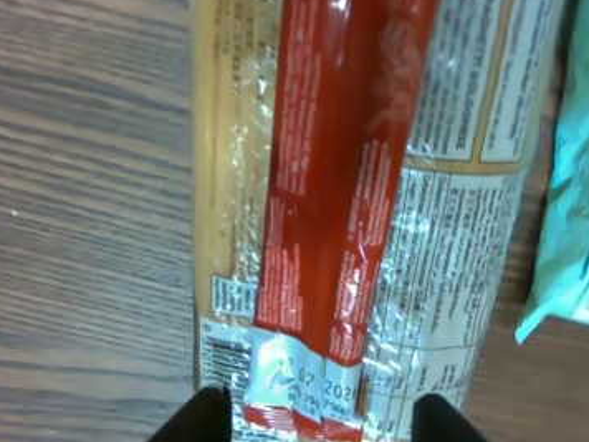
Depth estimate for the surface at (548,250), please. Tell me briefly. Somewhere near 145 mm.
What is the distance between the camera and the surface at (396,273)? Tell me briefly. Approximately 127 mm.
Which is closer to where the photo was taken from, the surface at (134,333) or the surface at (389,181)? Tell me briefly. That would be the surface at (389,181).
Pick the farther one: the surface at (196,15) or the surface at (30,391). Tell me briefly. The surface at (30,391) sits farther back.
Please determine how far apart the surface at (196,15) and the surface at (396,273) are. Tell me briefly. About 74 mm, straight-line.
